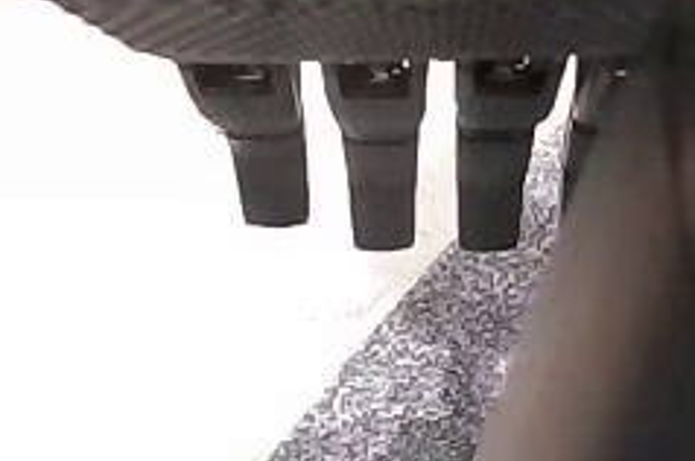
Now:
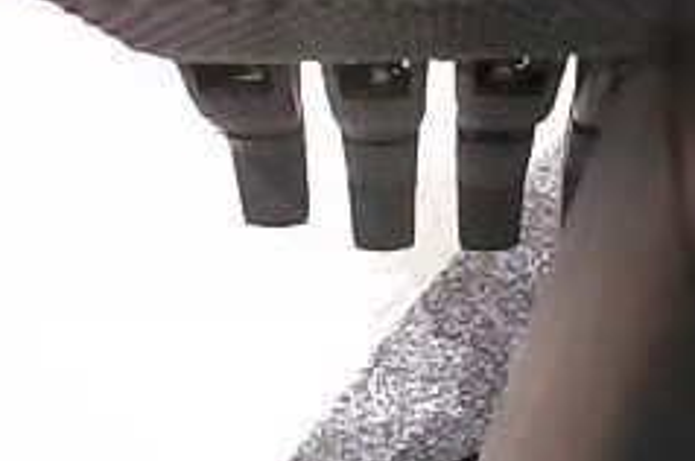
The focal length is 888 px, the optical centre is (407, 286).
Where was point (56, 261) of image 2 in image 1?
[19, 275]
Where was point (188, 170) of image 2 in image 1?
[154, 185]
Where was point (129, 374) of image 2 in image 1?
[91, 391]
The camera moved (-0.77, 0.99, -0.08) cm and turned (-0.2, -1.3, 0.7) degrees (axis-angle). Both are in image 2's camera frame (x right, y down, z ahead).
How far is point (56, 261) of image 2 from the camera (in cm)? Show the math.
Match in image 1: (19, 275)
Lens distortion: small
Without the rotation = (19, 275) rotated by (0.2, 1.3, -0.7) degrees = (43, 277)
Parallax in y = 277 − 261 = 16 px
Pixels from centre = 277 − 286 = -9 px
Depth = (focal length × move down − pixels from centre × move ahead) ÷ parallax = (888 × 0.99 − (-9) × (-0.08)) ÷ 16 = (879.12 − 0.72) ÷ 16 = 878.4 ÷ 16 = 54.9 cm
